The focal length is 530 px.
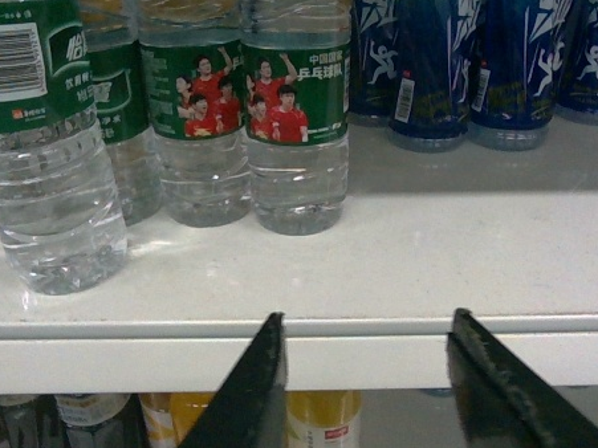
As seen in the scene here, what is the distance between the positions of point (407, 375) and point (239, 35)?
0.204m

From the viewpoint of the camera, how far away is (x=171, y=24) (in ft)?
0.919

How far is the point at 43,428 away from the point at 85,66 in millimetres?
378

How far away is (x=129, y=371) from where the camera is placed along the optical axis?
0.884 feet

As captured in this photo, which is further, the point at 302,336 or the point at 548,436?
the point at 302,336

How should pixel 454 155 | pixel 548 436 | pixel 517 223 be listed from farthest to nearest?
pixel 454 155, pixel 517 223, pixel 548 436

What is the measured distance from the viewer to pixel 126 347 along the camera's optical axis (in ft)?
0.873

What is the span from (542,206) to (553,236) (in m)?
0.041

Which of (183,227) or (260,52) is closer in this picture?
(260,52)

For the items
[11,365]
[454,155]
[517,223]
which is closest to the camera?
[11,365]

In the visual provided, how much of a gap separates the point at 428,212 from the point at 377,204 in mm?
36

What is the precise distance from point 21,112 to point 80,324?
107mm

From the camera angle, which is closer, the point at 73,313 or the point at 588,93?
the point at 73,313

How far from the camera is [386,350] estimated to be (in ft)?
0.876

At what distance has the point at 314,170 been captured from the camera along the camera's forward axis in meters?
0.314

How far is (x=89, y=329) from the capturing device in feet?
0.883

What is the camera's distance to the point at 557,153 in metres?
0.439

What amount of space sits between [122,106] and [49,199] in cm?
7.6

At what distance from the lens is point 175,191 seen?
337 mm

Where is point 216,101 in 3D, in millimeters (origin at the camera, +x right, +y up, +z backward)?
(-47, 70, -302)

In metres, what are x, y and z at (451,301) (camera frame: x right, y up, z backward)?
(0.080, -0.041, -0.278)

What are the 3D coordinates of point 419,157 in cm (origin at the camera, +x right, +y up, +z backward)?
(10.0, 5.6, -43.8)

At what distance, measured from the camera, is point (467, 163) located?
16.66 inches
